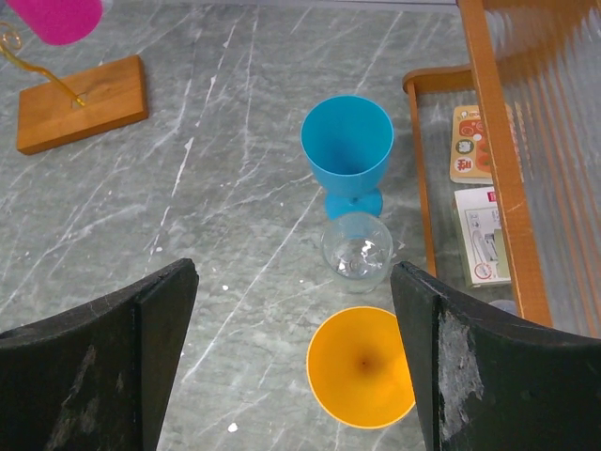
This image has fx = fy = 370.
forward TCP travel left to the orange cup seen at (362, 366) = 4.0 cm
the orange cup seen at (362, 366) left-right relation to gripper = right
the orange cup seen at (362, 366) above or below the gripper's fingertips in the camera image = below
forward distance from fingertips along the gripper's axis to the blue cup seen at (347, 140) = 23.3 cm
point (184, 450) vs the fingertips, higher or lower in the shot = lower
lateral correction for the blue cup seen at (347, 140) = right
